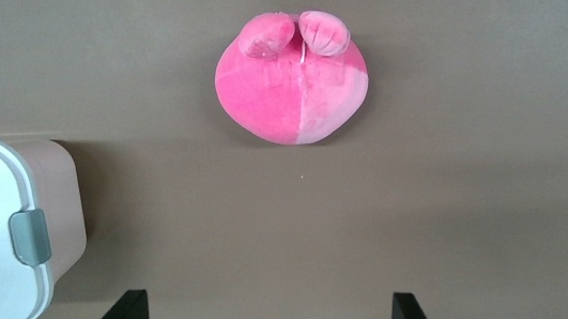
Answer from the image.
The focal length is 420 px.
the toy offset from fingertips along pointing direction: 30.4 cm
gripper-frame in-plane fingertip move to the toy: 0.2 cm right / 10.3 cm up
